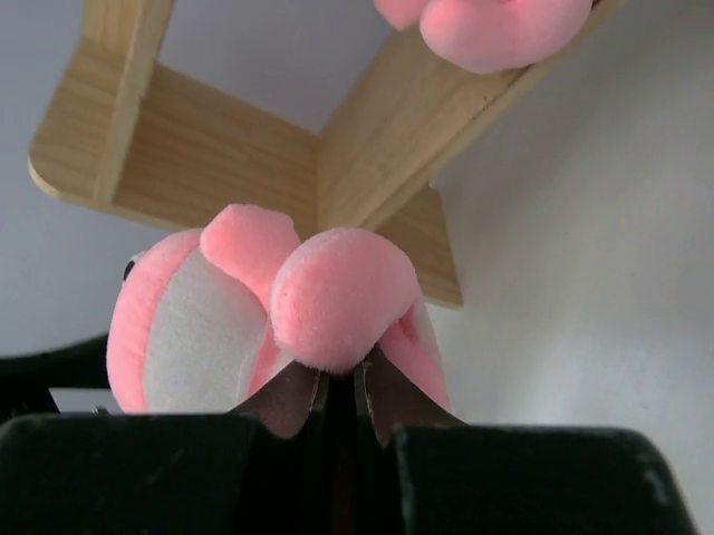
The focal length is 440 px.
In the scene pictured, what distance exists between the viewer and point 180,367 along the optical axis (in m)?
0.138

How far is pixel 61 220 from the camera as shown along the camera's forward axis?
72.8 centimetres

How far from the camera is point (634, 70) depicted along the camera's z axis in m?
0.449

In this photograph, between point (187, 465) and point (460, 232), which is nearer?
point (187, 465)

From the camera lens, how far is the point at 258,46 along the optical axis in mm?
615

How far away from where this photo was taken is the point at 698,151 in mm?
378

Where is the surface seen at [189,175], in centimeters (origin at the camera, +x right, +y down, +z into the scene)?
(-16.3, -9.3, 42.3)

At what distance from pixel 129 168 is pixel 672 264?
48.3 cm

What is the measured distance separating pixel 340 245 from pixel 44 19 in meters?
0.735

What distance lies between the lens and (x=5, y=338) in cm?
78.1

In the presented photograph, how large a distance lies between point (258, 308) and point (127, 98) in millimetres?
211

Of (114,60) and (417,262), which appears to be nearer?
(114,60)

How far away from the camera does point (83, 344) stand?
34.5 cm

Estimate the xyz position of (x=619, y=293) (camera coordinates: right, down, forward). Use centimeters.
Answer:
(24.6, 2.1, 40.5)

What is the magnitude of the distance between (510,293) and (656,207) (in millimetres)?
172

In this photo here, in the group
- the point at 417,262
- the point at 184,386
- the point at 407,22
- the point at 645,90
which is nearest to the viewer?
the point at 184,386

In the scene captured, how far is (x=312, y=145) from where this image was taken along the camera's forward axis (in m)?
0.556

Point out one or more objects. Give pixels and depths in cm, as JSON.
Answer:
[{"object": "pink toy", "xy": [491, 22], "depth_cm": 23.1}, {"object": "pink leg", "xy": [335, 295], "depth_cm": 10.4}]
